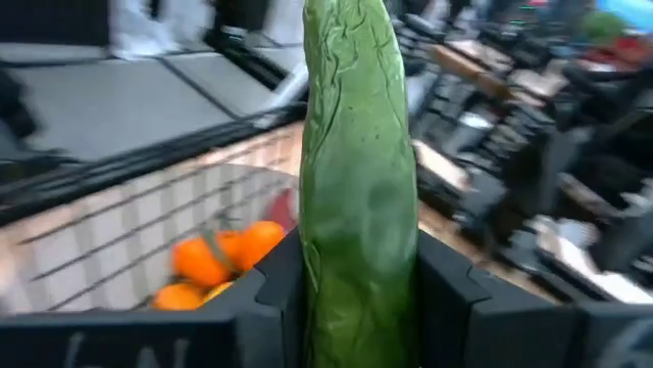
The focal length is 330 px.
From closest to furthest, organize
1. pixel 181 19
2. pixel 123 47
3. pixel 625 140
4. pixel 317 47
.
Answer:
pixel 317 47
pixel 625 140
pixel 123 47
pixel 181 19

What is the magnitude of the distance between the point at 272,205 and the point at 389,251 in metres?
0.27

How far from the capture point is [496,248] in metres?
0.46

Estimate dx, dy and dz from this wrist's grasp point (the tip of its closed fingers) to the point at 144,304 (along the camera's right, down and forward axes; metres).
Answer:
(-0.151, 0.075, 0.147)

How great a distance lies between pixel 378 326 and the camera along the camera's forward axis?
0.08 metres

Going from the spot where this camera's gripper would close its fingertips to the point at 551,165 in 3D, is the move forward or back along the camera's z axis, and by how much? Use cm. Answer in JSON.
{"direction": "forward", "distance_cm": 14.2}

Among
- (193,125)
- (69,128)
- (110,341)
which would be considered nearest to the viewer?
(110,341)

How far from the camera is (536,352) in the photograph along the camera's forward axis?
47 millimetres

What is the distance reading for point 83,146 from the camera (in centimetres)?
146.3

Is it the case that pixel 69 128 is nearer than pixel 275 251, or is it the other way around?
pixel 275 251

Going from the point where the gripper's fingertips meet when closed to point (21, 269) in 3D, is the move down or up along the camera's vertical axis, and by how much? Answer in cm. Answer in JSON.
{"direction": "down", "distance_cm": 4.5}

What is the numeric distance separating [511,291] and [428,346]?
0.092 feet

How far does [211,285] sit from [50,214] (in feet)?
0.55

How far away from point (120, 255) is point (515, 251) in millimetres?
484

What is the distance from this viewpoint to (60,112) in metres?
1.57

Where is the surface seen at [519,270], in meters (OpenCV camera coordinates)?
(0.268, 0.118, 0.451)

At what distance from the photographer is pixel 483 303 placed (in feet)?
0.20

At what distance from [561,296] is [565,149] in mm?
308

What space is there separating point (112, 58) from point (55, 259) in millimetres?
2318

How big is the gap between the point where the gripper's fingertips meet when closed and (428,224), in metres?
0.40

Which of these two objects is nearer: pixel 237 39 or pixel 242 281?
pixel 242 281

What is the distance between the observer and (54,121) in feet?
4.99

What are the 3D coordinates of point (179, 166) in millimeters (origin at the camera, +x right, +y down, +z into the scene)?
(-170, -21, 386)

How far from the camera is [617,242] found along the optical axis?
23.4cm

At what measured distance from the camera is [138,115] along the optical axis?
1757 mm

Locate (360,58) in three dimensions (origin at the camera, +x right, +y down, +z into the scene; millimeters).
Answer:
(10, -33, 88)

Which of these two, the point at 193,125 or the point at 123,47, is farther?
the point at 123,47
